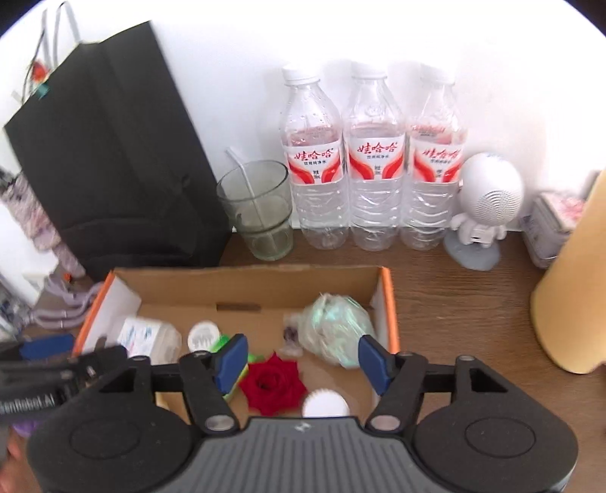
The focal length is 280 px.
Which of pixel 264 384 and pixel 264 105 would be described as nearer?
pixel 264 384

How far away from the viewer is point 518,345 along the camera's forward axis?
0.233m

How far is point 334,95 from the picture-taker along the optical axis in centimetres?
24.3

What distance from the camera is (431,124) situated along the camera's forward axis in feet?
0.714

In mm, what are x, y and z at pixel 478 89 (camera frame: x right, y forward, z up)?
(182, 204, 191)

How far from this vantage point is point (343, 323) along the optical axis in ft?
0.717

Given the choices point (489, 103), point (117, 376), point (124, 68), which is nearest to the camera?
point (117, 376)

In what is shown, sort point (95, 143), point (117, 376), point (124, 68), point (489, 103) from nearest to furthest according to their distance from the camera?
point (117, 376)
point (124, 68)
point (95, 143)
point (489, 103)

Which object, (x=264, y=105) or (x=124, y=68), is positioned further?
(x=264, y=105)

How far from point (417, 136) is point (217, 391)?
0.261 m

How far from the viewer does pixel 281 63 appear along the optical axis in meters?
0.224

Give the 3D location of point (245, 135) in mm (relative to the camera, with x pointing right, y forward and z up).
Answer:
(-69, 299, 161)

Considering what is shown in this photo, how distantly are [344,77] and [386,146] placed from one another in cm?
8.5

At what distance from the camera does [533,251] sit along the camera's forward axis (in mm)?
292

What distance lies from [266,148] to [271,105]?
56mm

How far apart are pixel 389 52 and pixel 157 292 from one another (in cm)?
37.1

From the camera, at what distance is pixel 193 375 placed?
76mm

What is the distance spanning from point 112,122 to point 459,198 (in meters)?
0.353

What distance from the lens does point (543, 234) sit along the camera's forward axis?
0.266 metres

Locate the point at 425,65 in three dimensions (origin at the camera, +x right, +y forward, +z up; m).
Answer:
(0.109, 0.184, 0.186)

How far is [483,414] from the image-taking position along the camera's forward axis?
52 millimetres

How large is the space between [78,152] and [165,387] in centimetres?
27.8

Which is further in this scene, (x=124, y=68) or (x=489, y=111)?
(x=489, y=111)
